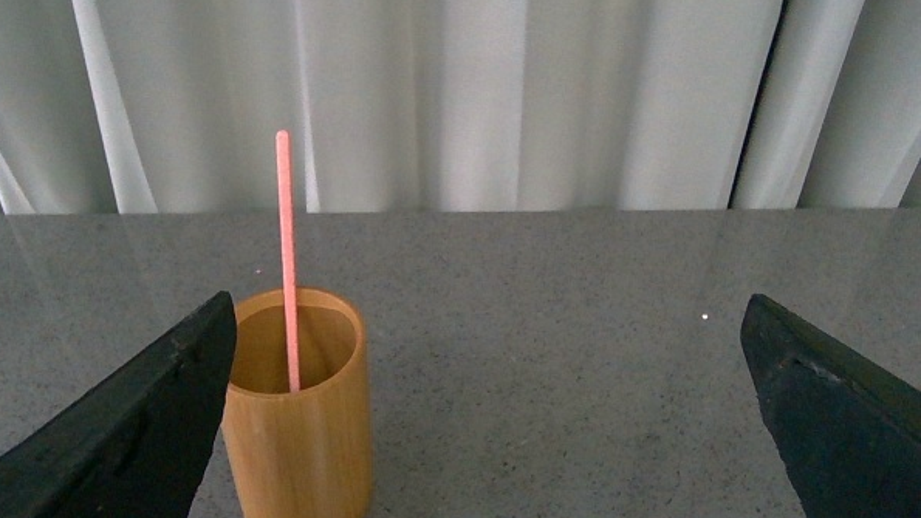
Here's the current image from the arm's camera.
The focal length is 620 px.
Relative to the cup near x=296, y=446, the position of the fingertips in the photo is higher.
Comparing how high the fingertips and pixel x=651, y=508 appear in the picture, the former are higher.
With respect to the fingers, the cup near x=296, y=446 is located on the left.
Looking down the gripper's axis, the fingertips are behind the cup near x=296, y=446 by 11.5 centimetres.
